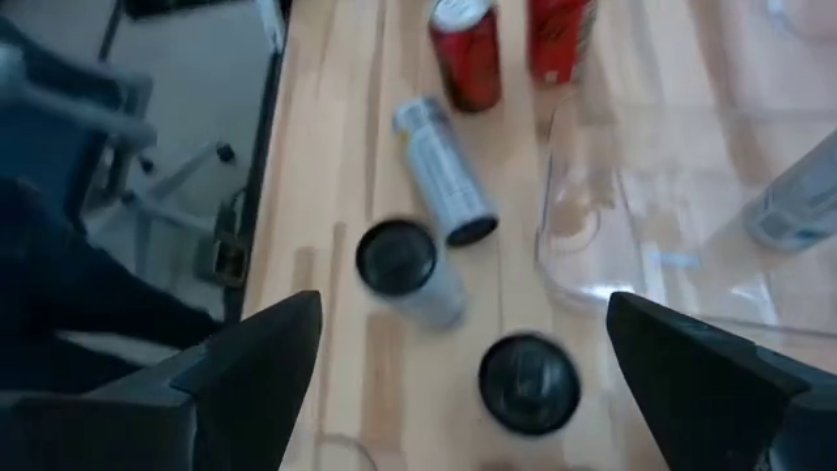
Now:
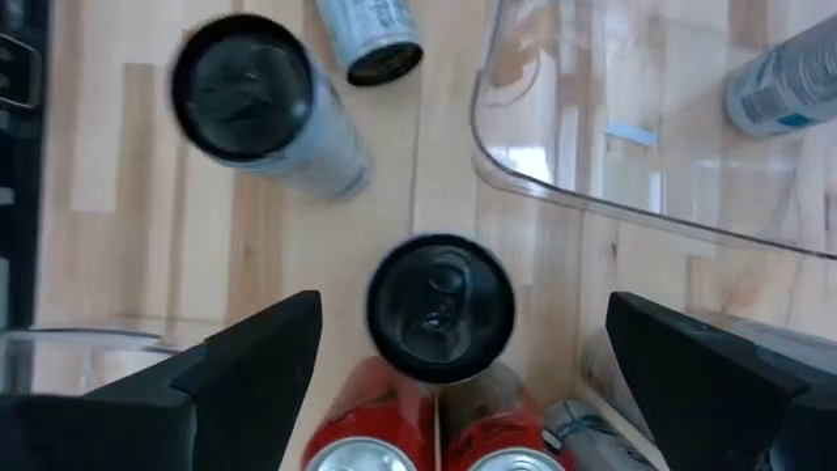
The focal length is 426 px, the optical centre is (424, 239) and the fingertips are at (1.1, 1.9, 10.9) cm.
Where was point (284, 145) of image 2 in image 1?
[417, 287]
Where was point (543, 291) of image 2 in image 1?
[620, 397]
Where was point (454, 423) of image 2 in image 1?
out of view
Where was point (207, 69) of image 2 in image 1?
[375, 248]
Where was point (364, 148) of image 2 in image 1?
[463, 288]
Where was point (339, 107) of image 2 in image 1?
[448, 262]
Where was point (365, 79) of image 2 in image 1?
[459, 241]
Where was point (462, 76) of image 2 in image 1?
[527, 233]
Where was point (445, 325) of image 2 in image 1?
[531, 395]
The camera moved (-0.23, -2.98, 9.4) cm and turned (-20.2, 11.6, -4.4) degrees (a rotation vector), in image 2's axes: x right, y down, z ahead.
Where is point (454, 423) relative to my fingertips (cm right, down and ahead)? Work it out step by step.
In image 1: out of view, so can't triangulate
Depth ≈ 22.3 cm
Right of the camera = (x - centre x) * depth / focal length = (454 - 424) * 22.3 / 426 = 1.6 cm
Down from the camera = (y - centre y) * depth / focal length = (423 - 239) * 22.3 / 426 = 9.6 cm
Offset = (right, down, depth) - fingertips = (1.6, 9.6, 22.3) - (1.1, 1.9, 10.9) = (0.5, 7.7, 11.4) cm
Is that point where the fingertips would close? no
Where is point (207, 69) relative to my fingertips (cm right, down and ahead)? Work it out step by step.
In image 1: (375, 248)
Lens distortion: small
Corrected for the turn = (375, 248) rotated by (20.2, -11.6, 4.4) degrees = (283, 81)
Parallax in x = 283 - 207 = 76 px
Pixels from centre = 283 - 424 = -141 px
Depth = (focal length * move right - pixels from centre * move ahead) / parallax = (426 * (-0.23) - (-141) * 9.4) / 76 = (-97.98 - (-1325.4)) / 76 = 1227.42 / 76 = 16.2 cm
Right of the camera ≈ -8.4 cm
Down from the camera ≈ -6.5 cm
Offset = (right, down, depth) - fingertips = (-8.4, -6.5, 16.2) - (1.1, 1.9, 10.9) = (-9.5, -8.4, 5.3) cm
Is that point where the fingertips would close? no
